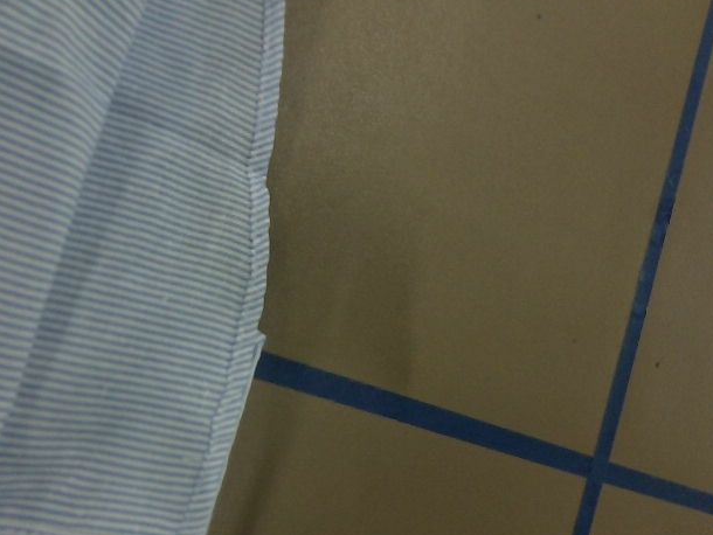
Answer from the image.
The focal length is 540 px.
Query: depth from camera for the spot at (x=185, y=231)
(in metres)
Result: 0.167
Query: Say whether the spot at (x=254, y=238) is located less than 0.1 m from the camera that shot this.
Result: no
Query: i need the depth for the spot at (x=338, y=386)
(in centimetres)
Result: 19.4
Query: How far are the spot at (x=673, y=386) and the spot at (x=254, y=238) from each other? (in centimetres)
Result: 22.4
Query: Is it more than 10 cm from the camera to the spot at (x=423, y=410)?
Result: yes
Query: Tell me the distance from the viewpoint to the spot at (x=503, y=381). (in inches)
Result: 8.9
